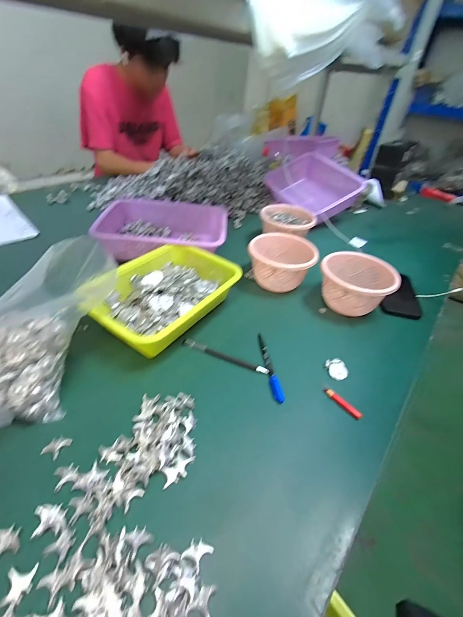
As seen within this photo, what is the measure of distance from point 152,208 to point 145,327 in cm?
45.2

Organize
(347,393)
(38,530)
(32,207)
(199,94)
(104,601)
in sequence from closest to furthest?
1. (104,601)
2. (38,530)
3. (347,393)
4. (32,207)
5. (199,94)

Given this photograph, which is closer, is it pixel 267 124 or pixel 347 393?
pixel 347 393

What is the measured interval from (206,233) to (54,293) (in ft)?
1.445

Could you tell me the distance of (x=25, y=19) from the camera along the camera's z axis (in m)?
1.365

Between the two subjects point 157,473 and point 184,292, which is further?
point 184,292

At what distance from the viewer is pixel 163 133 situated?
4.055ft

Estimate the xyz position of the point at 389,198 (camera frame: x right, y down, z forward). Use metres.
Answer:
(0.630, -0.436, 1.124)

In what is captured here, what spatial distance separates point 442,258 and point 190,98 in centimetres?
219.8

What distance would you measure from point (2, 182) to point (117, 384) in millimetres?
1359

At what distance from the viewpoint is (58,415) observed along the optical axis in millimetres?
385

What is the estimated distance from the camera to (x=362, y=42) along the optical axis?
0.715 m

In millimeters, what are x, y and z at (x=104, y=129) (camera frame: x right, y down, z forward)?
(-464, -655, 1037)

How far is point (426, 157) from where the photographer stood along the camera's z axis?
1968 mm

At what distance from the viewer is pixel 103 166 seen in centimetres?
112.1

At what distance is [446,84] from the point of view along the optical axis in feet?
5.549

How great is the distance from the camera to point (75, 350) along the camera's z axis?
1.525 feet

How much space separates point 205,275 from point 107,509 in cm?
45.8

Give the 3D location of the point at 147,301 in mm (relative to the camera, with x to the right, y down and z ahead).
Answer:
(-153, -13, 516)

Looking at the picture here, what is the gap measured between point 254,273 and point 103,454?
1.458 ft

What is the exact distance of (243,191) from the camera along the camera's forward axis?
3.113 feet

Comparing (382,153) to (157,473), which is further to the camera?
(382,153)

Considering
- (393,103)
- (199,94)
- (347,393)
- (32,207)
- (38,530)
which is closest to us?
(38,530)
